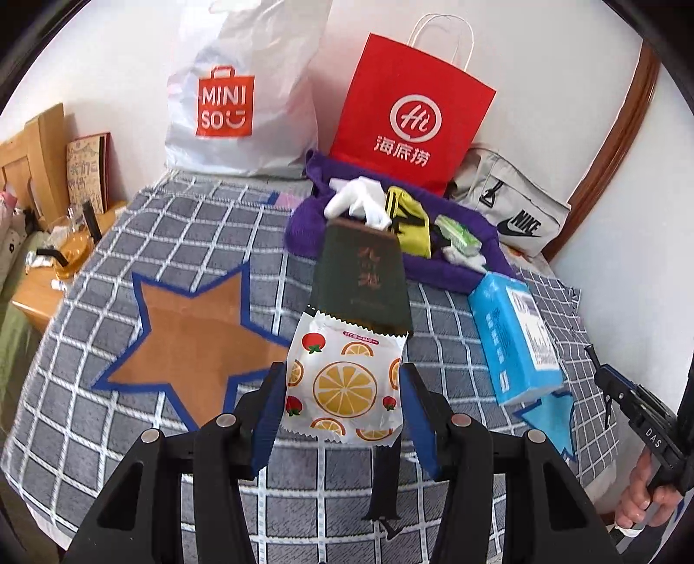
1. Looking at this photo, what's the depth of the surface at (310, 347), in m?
0.129
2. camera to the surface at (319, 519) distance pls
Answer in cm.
14.5
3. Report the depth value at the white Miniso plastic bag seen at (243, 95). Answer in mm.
237
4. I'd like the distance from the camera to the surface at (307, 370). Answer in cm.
12.4
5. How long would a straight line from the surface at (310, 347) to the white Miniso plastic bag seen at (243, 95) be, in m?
0.313
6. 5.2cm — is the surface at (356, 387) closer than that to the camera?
No
